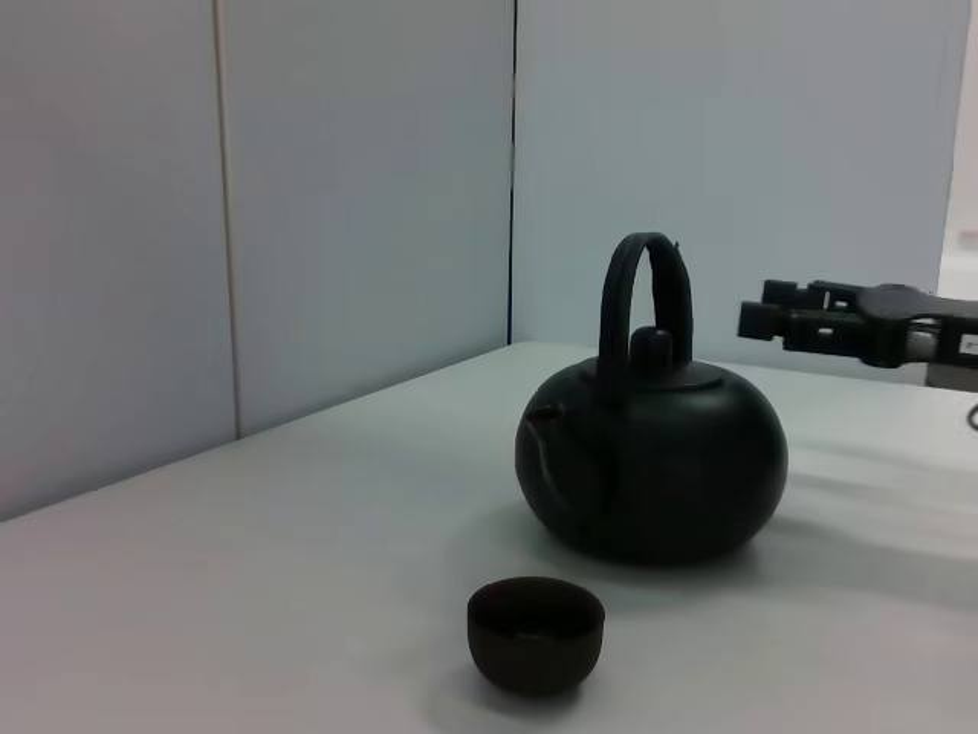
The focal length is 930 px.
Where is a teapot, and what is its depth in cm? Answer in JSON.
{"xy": [653, 451], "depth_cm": 40.6}
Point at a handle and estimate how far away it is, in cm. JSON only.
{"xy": [670, 276], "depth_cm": 47.1}
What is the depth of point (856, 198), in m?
0.781
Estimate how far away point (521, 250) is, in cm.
93.3
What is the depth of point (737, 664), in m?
0.358
